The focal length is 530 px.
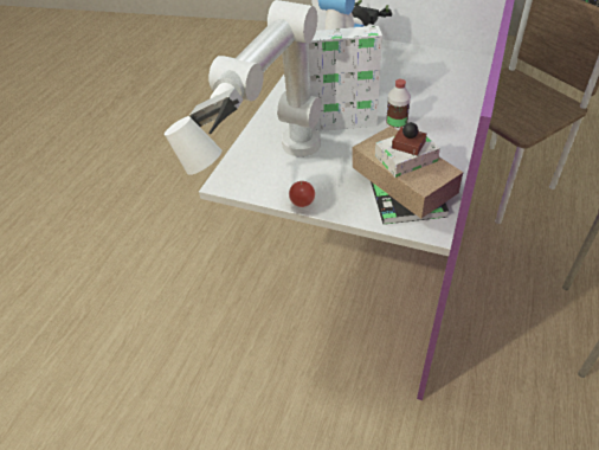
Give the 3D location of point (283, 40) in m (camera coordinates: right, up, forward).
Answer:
(-0.038, 0.434, 1.253)

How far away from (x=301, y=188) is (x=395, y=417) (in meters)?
0.91

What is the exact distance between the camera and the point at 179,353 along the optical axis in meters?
2.01

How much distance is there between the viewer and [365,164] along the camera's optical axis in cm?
139.5

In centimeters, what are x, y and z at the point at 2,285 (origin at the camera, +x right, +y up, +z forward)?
(-121.7, -24.9, 227.5)

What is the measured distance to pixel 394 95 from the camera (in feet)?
4.99

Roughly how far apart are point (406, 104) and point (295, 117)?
33.7cm

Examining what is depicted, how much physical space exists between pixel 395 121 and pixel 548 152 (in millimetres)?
1489

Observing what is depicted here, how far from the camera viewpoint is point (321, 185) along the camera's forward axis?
1.45m

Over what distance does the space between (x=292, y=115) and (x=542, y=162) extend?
170.8cm

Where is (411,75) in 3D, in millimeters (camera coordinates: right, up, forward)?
(384, 515, 1808)

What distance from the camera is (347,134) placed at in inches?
62.90

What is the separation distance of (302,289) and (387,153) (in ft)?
3.25

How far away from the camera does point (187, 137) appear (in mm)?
991

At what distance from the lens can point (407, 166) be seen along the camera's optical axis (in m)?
1.30

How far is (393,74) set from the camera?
1.82 metres

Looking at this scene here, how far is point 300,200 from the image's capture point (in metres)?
1.35

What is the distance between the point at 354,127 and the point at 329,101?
0.414 ft
